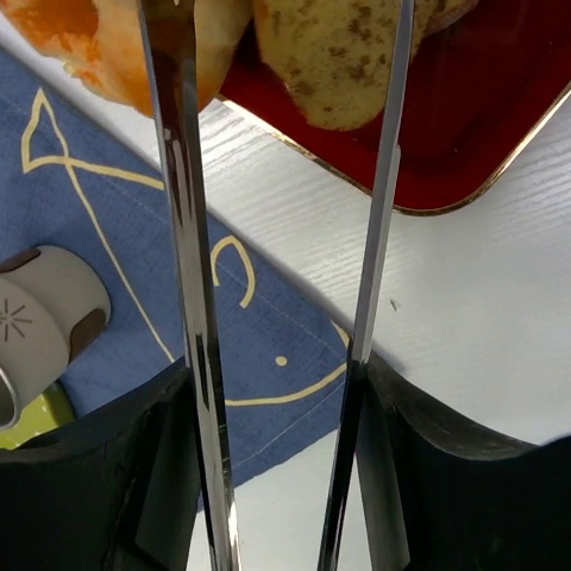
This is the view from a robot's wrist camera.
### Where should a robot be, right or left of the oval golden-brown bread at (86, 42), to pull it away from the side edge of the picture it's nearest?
right

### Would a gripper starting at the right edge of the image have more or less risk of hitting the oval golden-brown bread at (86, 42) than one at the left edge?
less

